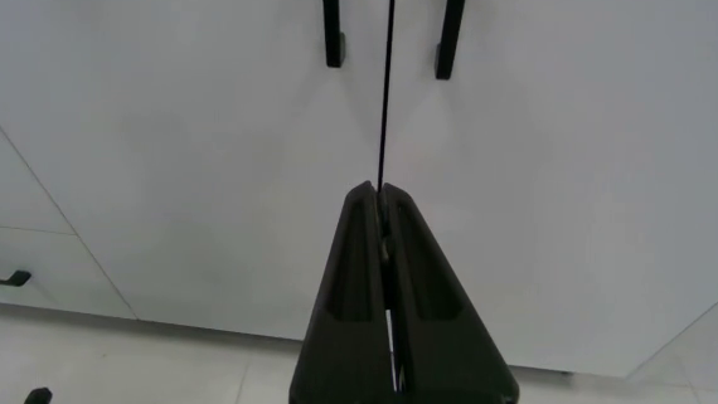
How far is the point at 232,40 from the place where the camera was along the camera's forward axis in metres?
0.291

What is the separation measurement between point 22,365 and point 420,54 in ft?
2.824

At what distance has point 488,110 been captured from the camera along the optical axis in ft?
1.016

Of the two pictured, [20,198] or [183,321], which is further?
[183,321]

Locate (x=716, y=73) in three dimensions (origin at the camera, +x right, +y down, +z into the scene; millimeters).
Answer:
(237, -85, 276)

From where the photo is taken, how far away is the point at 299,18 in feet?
0.900

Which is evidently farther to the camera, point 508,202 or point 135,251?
point 135,251

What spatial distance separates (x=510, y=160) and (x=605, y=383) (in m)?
0.581

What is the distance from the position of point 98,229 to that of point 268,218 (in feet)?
0.749

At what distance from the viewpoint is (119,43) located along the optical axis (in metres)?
0.301

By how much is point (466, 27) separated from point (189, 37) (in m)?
0.193

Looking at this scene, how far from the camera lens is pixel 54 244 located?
1.744 ft

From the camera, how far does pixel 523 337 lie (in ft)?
1.845

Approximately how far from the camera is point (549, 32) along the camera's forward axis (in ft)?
0.868

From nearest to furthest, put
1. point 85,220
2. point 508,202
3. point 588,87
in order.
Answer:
point 588,87
point 508,202
point 85,220

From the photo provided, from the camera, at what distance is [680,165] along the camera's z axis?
1.091 ft

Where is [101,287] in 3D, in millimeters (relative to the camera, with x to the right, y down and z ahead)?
(-386, 129, 602)

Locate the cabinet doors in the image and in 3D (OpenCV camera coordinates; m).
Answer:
(202,145), at (-0.142, -0.051, 0.369)
